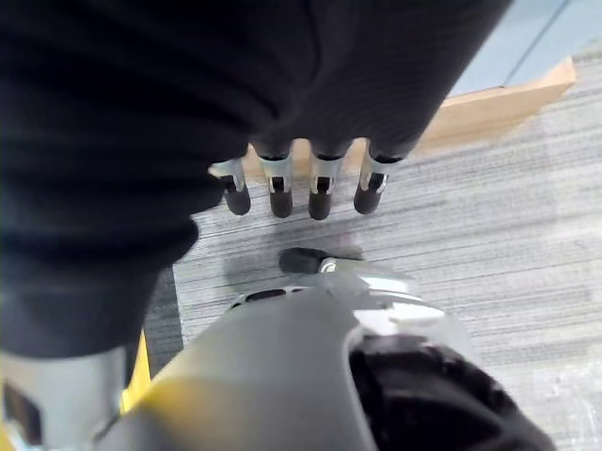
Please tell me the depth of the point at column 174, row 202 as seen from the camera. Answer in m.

0.067

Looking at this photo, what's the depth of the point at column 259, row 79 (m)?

0.065

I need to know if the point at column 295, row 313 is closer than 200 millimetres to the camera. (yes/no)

yes

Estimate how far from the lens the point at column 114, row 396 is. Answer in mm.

104

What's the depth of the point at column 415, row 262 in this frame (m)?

0.585

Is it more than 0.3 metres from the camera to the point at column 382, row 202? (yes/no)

yes

